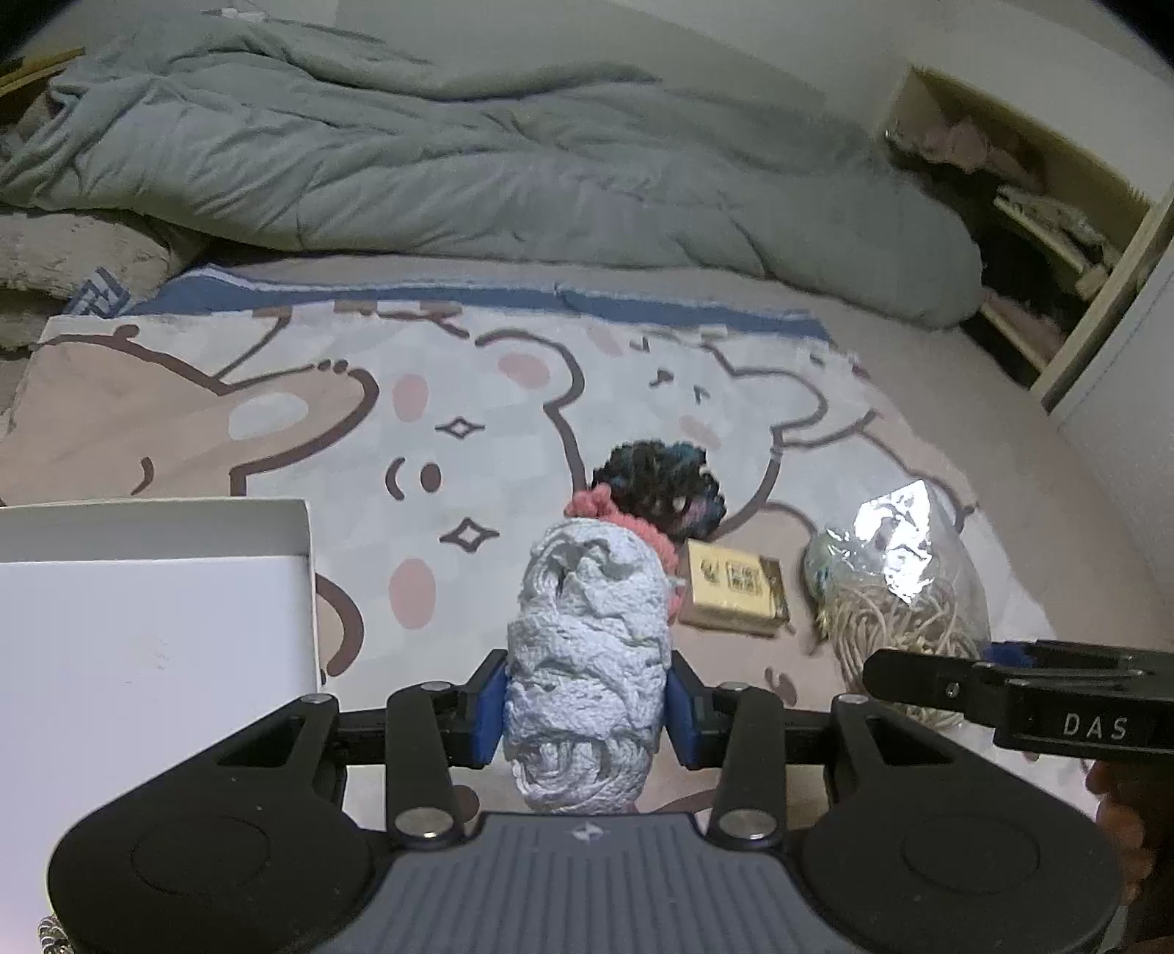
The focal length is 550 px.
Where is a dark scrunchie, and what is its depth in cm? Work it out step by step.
Pixel: (658, 481)
Edge pixels: (612, 451), (723, 515)
Span in the image = sqrt((723 - 612)^2 + (515 - 451)^2) = 128 px
Physical span ≈ 9.0 cm
Distance from the camera = focal length * physical span / span in the image = 550 * 9.0 / 128 = 38.7 cm
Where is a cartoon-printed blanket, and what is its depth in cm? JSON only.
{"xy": [434, 432], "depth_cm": 38.8}
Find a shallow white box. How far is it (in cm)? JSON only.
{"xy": [156, 624], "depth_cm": 24.0}
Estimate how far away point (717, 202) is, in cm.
69.9
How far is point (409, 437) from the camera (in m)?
0.379
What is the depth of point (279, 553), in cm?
29.4
